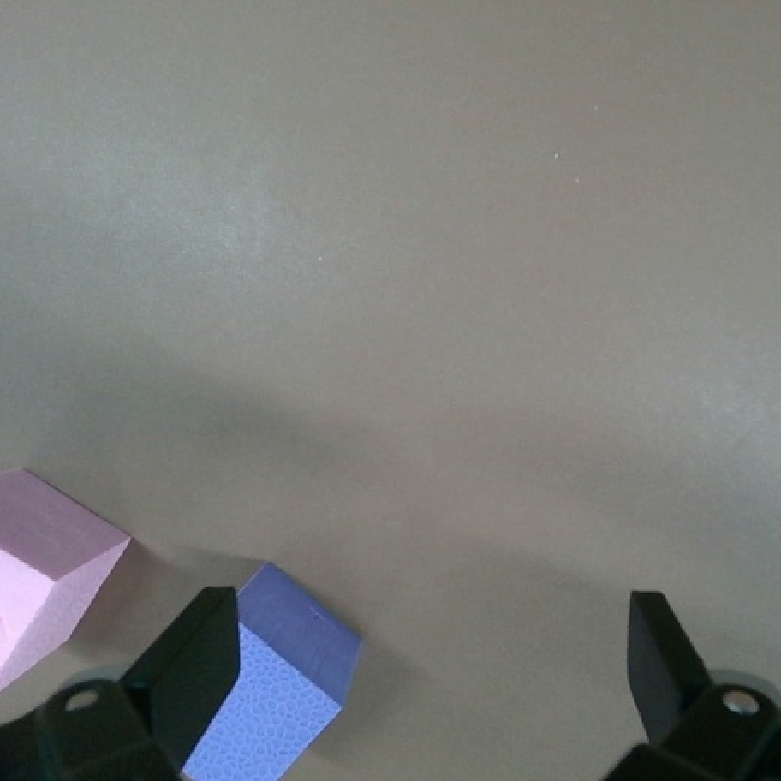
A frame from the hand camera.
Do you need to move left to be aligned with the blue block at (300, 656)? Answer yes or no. yes
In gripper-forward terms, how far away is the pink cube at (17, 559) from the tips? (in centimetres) 8.4 centimetres
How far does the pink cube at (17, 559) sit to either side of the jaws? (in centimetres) 16.3 centimetres to the left
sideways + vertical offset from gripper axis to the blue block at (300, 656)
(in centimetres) 5.9 centimetres to the left / 5.8 centimetres down
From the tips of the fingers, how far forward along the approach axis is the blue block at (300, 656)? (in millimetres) 94 millimetres
